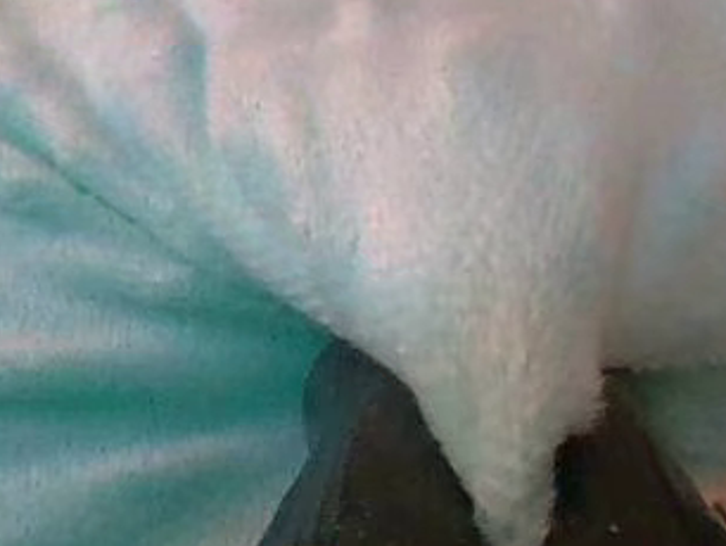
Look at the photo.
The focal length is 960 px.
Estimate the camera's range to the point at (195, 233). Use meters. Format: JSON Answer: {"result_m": 0.100}
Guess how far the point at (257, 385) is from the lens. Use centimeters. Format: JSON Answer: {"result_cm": 9.9}
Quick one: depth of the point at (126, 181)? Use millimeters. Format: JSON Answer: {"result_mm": 106}
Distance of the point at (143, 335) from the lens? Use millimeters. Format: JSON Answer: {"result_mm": 101}
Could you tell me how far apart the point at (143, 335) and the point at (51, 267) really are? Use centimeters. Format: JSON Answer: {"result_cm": 1.5}
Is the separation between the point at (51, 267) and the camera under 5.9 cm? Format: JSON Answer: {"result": false}
